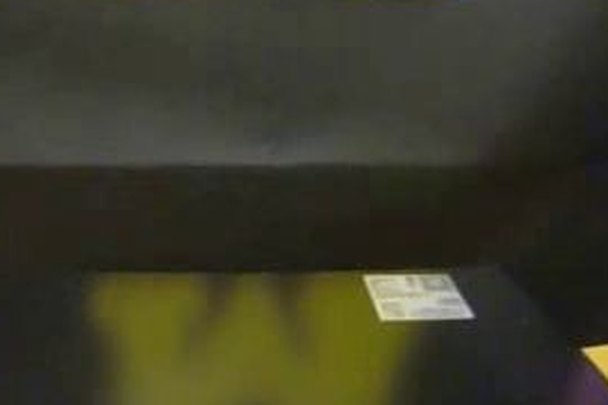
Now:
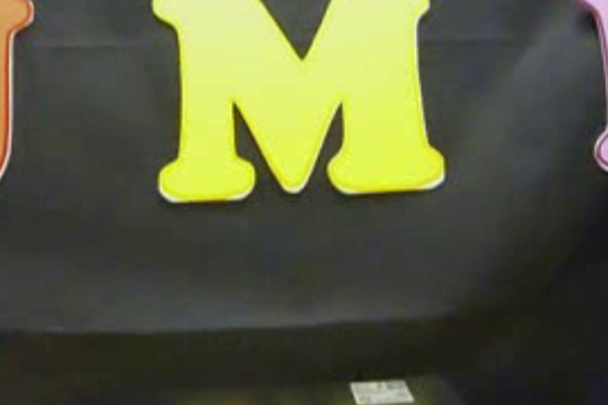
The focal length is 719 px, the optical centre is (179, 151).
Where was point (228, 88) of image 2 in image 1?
out of view
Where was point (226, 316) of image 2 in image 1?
[164, 150]
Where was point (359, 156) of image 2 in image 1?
out of view
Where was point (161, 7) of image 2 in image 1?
out of view
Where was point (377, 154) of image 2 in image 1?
out of view
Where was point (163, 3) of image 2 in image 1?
out of view
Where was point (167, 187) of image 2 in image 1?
out of view
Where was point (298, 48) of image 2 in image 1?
out of view
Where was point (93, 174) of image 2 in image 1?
out of view
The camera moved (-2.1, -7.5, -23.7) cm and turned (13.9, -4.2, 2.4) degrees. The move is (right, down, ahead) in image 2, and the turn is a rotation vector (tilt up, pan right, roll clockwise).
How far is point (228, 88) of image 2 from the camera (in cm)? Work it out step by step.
In image 1: out of view, so can't triangulate
Estimated depth ≈ 79.8 cm
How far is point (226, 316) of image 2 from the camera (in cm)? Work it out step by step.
In image 1: (164, 150)
Lens distortion: too large to triangulate
Estimated depth ≈ 78.3 cm
